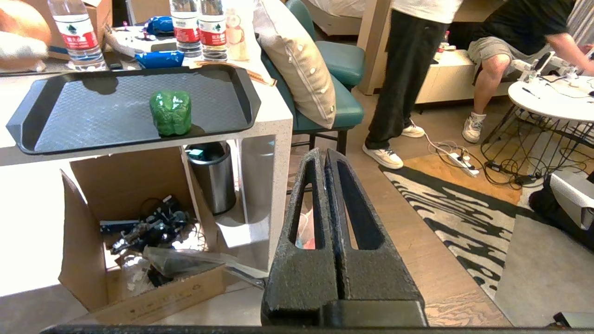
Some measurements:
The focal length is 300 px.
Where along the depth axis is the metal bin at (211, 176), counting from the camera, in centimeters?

It's 131.6 centimeters away.

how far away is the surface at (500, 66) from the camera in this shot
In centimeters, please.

191.4 centimeters.

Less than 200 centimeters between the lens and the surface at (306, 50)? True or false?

true

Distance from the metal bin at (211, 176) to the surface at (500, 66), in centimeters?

That's roughly 190.8 centimeters.

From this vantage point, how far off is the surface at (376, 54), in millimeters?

Approximately 2366 millimeters.

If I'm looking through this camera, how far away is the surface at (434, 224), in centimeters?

Roughly 158.1 centimeters.

